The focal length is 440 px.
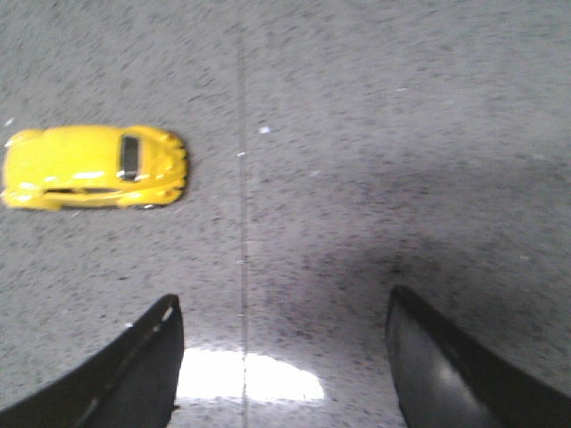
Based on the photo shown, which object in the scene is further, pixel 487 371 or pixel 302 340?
pixel 302 340

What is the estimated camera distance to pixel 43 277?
26.4 cm

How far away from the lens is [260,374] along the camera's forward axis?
238 millimetres

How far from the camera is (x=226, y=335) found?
24.4 centimetres

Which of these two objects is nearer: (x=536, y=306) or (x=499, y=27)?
(x=536, y=306)

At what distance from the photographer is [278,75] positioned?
0.273m

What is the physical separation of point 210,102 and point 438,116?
0.137 metres

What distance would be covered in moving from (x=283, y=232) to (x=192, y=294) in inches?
2.48

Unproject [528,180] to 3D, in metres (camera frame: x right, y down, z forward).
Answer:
(0.134, -0.013, 0.241)

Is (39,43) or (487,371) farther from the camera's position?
(39,43)

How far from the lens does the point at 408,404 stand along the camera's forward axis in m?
0.101

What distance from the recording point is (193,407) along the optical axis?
0.783ft

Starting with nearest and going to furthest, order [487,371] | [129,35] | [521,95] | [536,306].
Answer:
[487,371], [536,306], [521,95], [129,35]

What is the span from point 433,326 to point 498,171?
18.2cm

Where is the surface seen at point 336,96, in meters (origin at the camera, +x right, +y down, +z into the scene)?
(0.033, -0.065, 0.265)

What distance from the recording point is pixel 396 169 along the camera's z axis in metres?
0.252

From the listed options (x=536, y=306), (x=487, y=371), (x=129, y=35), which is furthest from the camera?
(x=129, y=35)

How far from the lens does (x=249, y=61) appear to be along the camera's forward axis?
0.278 metres

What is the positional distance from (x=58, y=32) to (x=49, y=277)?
16.4 cm

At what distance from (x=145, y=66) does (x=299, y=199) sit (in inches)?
5.28

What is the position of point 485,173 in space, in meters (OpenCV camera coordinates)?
(0.112, -0.017, 0.245)

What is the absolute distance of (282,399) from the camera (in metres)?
0.234

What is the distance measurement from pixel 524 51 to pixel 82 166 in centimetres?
25.7
